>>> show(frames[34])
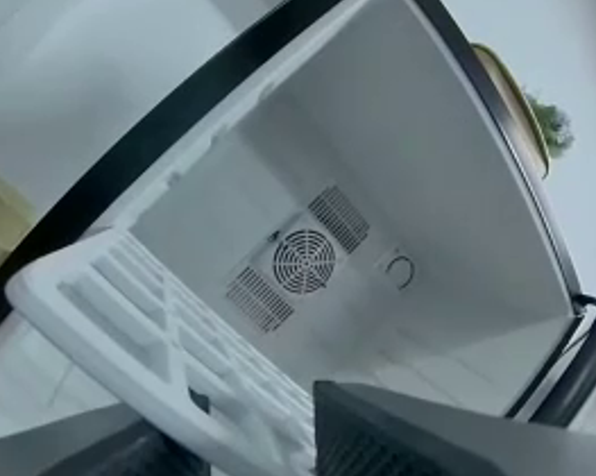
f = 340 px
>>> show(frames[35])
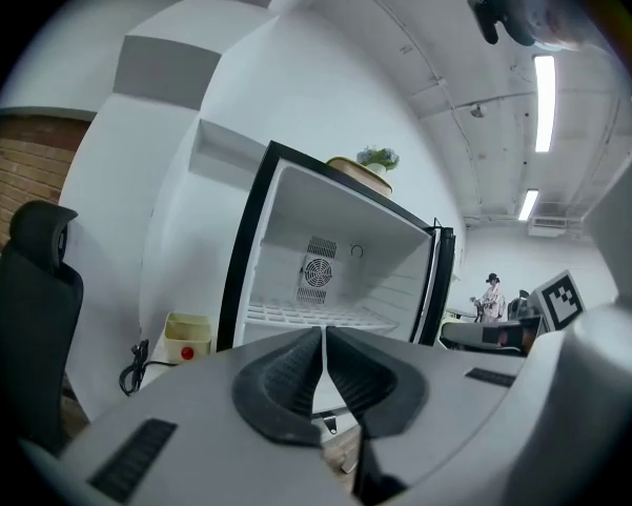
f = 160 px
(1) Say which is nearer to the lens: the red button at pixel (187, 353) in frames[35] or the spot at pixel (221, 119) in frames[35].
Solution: the red button at pixel (187, 353) in frames[35]
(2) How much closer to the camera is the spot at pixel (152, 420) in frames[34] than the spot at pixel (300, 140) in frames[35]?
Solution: 49.1 centimetres
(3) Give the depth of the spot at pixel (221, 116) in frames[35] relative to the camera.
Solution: 39.4 centimetres
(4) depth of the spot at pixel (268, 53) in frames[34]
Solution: 16.6 centimetres
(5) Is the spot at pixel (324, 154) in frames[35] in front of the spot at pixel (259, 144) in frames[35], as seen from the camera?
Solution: no
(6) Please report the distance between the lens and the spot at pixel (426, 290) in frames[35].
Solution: 31.1 centimetres
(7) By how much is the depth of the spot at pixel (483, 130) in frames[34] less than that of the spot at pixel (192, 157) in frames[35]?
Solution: 23.7 centimetres
